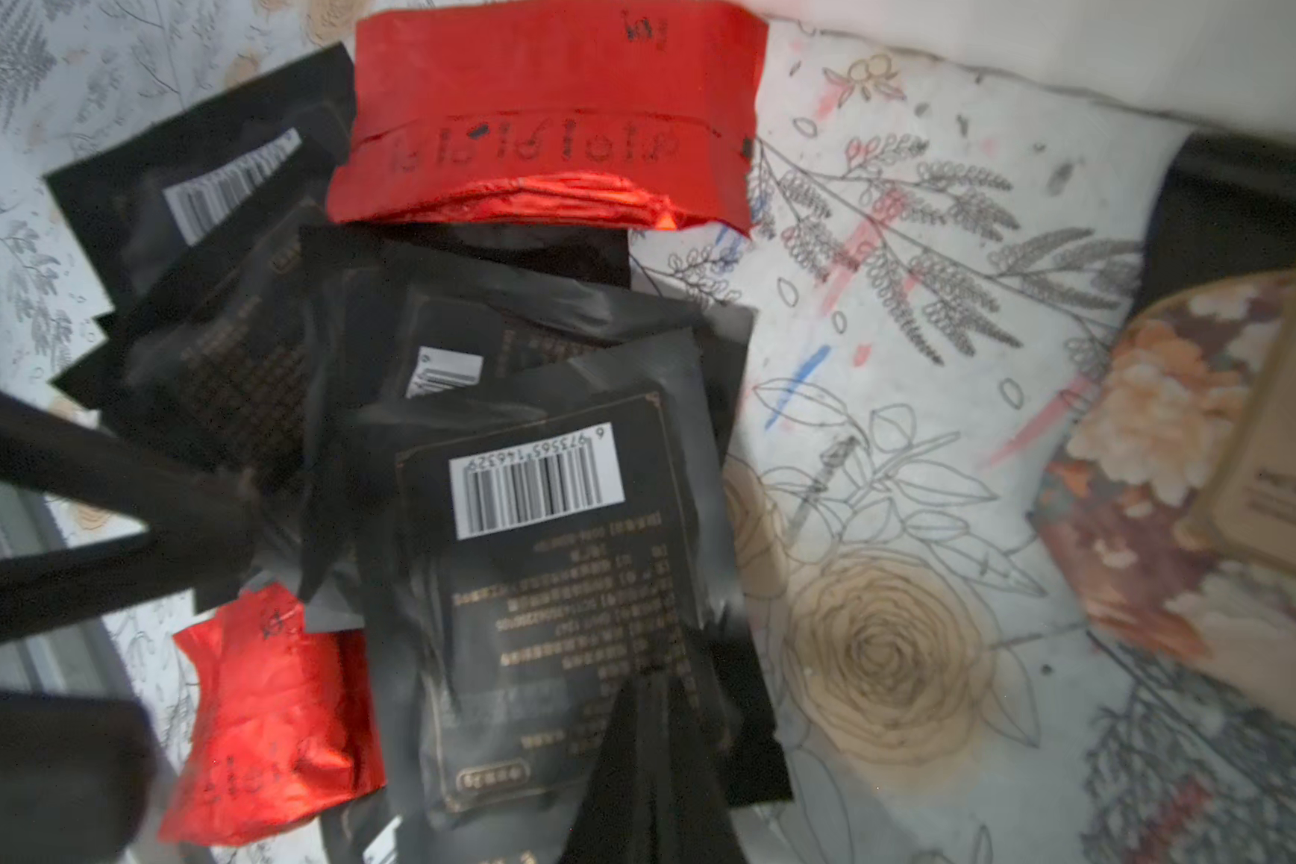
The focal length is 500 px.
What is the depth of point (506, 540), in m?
0.103
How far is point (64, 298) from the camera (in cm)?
23.1
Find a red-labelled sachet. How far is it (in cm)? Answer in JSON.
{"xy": [574, 107], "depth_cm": 10.9}
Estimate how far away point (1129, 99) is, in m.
0.089
